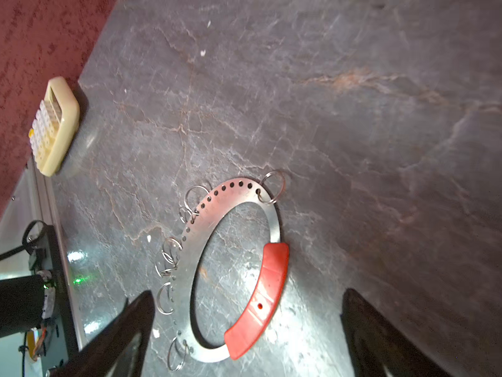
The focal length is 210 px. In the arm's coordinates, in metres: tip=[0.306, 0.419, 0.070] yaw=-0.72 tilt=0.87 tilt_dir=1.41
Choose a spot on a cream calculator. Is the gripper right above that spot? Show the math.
Cream calculator: at (55, 127)
Where the gripper would land: (283, 283)
Error right in the image ≈ -0.351 m
Error up in the image ≈ 0.185 m
Image right, in the arm's axes = (cos(yaw), sin(yaw)) = (cos(-0.72), sin(-0.72)) = (0.752, -0.659)
Image up, in the arm's axes = (-sin(yaw), cos(yaw)) = (0.659, 0.752)
Move = error right × image right + error up × image up = -0.351 × (0.752, -0.659) + 0.185 × (0.659, 0.752) = (-0.142, 0.370) m
Target = tip + move = (0.306, 0.419) + (-0.142, 0.370) = (0.164, 0.789) m
Distance to move = √((-0.142)² + 0.370²) = 0.396 m
Lined up (within 0.02 m)? 0.396 ≥ 0.02, so no
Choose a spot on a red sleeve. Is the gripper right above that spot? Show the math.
Red sleeve: at (260, 300)
Where the gripper would land: (283, 283)
Error right in the image ≈ -0.016 m
Error up in the image ≈ -0.010 m
Image right, in the arm's axes = (cos(yaw), sin(yaw)) = (cos(-0.72), sin(-0.72)) = (0.752, -0.659)
Image up, in the arm's axes = (-sin(yaw), cos(yaw)) = (0.659, 0.752)
Move = error right × image right + error up × image up = -0.016 × (0.752, -0.659) + (-0.010) × (0.659, 0.752) = (-0.019, 0.003) m
Target = tip + move = (0.306, 0.419) + (-0.019, 0.003) = (0.287, 0.422) m
Distance to move = √((-0.019)² + 0.003²) = 0.019 m
Lined up (within 0.02 m)? 0.019 < 0.02, so yes
